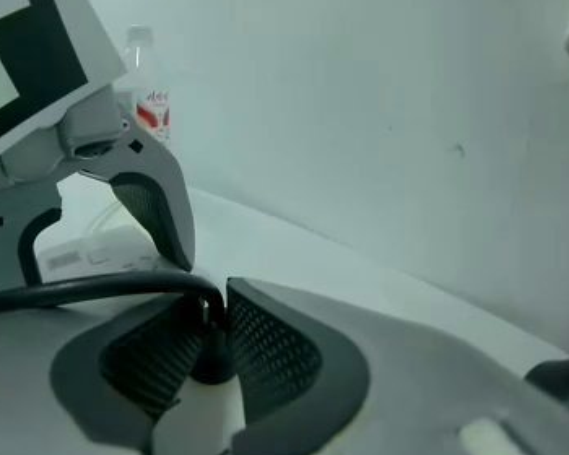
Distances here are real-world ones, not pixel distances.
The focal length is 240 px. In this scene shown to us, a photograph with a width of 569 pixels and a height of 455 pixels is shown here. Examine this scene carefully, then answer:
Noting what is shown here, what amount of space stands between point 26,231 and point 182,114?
371mm

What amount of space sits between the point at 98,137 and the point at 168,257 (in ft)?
0.369

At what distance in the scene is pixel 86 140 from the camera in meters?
0.072

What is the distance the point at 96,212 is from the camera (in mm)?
246

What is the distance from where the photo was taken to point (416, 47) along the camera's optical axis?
0.167 meters

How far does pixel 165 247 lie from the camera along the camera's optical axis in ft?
0.539

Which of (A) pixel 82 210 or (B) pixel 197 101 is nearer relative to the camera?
(A) pixel 82 210

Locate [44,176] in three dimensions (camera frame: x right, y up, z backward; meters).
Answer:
(-0.098, 0.016, -0.070)

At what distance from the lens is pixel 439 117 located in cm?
18.3

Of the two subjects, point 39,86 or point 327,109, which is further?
point 327,109

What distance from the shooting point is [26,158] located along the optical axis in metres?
0.060

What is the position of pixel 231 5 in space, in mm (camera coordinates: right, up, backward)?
(-56, 294, -239)

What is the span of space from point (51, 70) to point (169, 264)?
0.148 m

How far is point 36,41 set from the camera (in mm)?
36

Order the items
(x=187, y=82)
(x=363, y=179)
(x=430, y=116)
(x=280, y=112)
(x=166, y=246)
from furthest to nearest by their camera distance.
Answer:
(x=187, y=82), (x=280, y=112), (x=363, y=179), (x=430, y=116), (x=166, y=246)

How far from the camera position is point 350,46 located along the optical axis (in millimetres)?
195

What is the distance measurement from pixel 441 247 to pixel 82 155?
273mm

